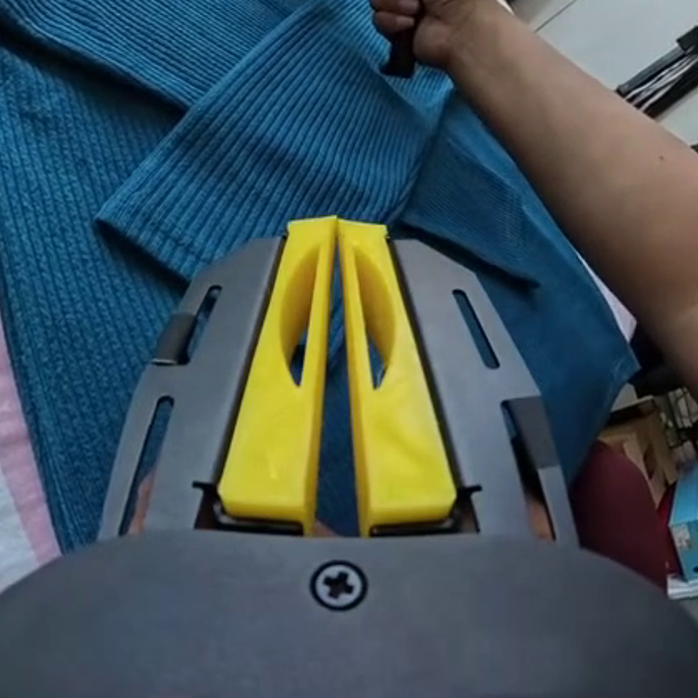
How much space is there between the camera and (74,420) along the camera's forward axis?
0.598ft

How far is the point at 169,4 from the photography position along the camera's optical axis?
284mm

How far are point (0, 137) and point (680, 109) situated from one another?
8.198 ft

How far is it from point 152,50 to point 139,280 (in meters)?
0.18

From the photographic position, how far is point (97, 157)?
0.23m

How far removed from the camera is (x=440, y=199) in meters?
0.47

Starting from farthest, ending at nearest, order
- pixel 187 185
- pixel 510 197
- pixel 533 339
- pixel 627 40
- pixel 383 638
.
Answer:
pixel 627 40 → pixel 510 197 → pixel 533 339 → pixel 187 185 → pixel 383 638

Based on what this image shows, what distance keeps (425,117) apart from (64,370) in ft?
1.56

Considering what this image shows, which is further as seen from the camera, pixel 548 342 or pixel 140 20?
pixel 548 342

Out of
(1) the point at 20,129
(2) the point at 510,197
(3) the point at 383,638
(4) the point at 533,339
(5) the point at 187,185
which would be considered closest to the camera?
(3) the point at 383,638

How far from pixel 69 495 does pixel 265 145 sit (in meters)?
0.26

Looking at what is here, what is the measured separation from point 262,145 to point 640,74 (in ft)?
7.24

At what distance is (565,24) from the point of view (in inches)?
70.91

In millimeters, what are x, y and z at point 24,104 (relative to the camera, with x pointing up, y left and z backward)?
(128, 186, -199)

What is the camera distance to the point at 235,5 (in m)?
0.34

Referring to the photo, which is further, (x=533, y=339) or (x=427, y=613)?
(x=533, y=339)

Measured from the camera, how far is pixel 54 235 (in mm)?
199

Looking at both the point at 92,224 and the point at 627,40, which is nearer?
the point at 92,224

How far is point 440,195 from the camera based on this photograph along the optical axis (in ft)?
1.54

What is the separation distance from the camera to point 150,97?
0.848 ft

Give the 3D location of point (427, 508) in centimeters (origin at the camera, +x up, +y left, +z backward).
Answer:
(-2.5, -1.2, -7.2)

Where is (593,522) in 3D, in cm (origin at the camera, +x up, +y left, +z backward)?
(-21.5, -28.1, -50.2)

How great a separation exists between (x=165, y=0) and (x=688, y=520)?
9.449 ft
